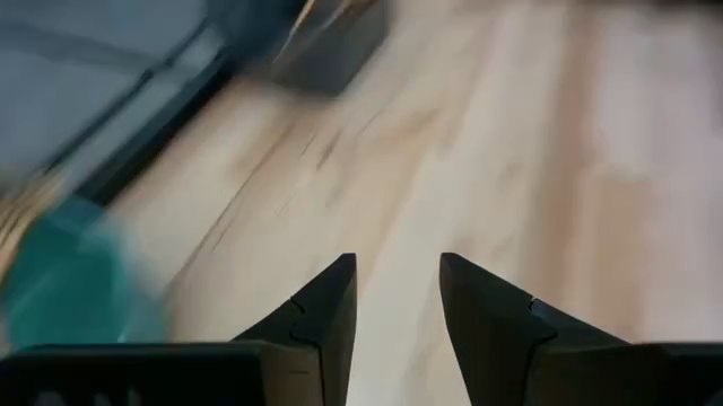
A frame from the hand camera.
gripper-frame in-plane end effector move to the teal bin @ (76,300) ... left 21.3 cm, down 9.3 cm
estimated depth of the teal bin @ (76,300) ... 25.3 cm
